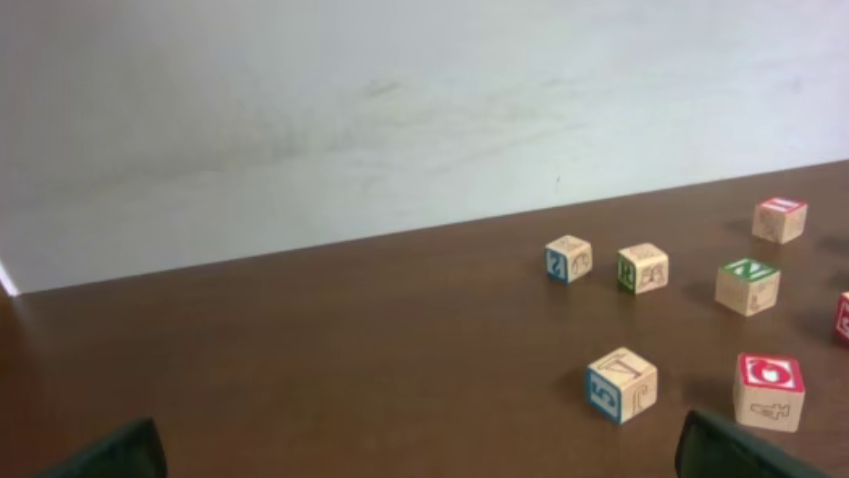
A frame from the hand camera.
How long is a straight line from the fingertips to the butterfly cube at (748,278)? -> My estimate: 14.9 inches.
How far must I translate sideways so my jaws align with the pale wooden block at (622,373)? -> 4.8 inches right, more or less.
Measured only along the gripper's pointing direction, how far away from the fingertips is the pale wooden block at (622,373)? -> 7.3 inches forward.
